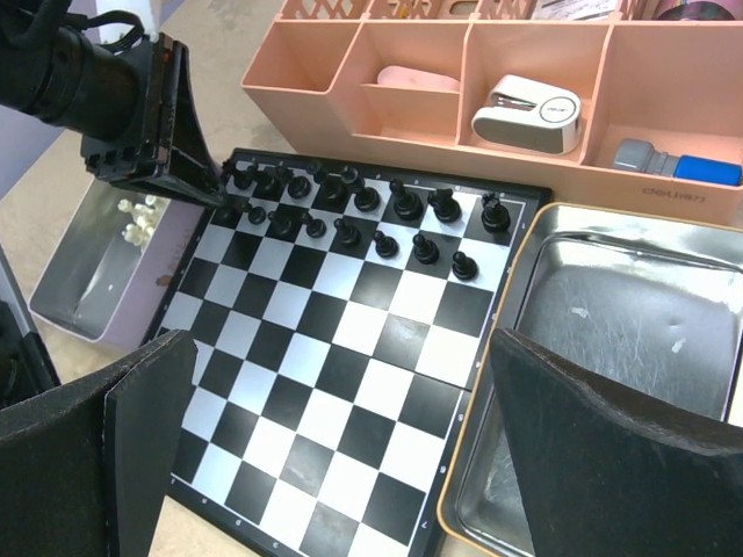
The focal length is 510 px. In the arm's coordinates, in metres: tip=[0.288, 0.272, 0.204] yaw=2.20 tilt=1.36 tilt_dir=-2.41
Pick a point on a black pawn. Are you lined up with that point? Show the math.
Black pawn: at (464, 266)
Going straight down, the gripper lands at: (465, 429)
Gap right in the picture ≈ 0.011 m
Gap up in the picture ≈ 0.097 m
Picture right, in the arm's axes = (cos(yaw), sin(yaw)) = (cos(2.20), sin(2.20)) = (-0.589, 0.808)
Picture up, in the arm's axes = (-sin(yaw), cos(yaw)) = (-0.808, -0.589)
Move = gap right × picture right + gap up × picture up = 0.011 × (-0.589, 0.808) + 0.097 × (-0.808, -0.589) = (-0.085, -0.048) m
Goal = tip + move = (0.288, 0.272) + (-0.085, -0.048) = (0.203, 0.224) m
Length of the move = √((-0.085)² + (-0.048)²) = 0.098 m
Lined up (within 0.02 m)? 0.098 ≥ 0.02, so no
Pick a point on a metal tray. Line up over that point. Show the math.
Metal tray: at (642, 293)
Going straight down, the gripper lands at: (465, 429)
Gap right in the picture ≈ 0.108 m
Gap up in the picture ≈ 0.072 m
Picture right, in the arm's axes = (cos(yaw), sin(yaw)) = (cos(2.20), sin(2.20)) = (-0.589, 0.808)
Picture up, in the arm's axes = (-sin(yaw), cos(yaw)) = (-0.808, -0.589)
Move = gap right × picture right + gap up × picture up = 0.108 × (-0.589, 0.808) + 0.072 × (-0.808, -0.589) = (-0.122, 0.045) m
Goal = tip + move = (0.288, 0.272) + (-0.122, 0.045) = (0.166, 0.317) m
Length of the move = √((-0.122)² + 0.045²) = 0.130 m
Lined up to begin with (within 0.02 m)? 0.130 ≥ 0.02, so no
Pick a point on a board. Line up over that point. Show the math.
Board: at (338, 330)
Going straight down, the gripper lands at: (465, 429)
Gap right in the picture ≈ -0.081 m
Gap up in the picture ≈ 0.072 m
Picture right, in the arm's axes = (cos(yaw), sin(yaw)) = (cos(2.20), sin(2.20)) = (-0.589, 0.808)
Picture up, in the arm's axes = (-sin(yaw), cos(yaw)) = (-0.808, -0.589)
Move = gap right × picture right + gap up × picture up = -0.081 × (-0.589, 0.808) + 0.072 × (-0.808, -0.589) = (-0.010, -0.108) m
Goal = tip + move = (0.288, 0.272) + (-0.010, -0.108) = (0.278, 0.164) m
Length of the move = √((-0.010)² + (-0.108)²) = 0.108 m
Lined up to begin with (within 0.02 m)? 0.108 ≥ 0.02, so no
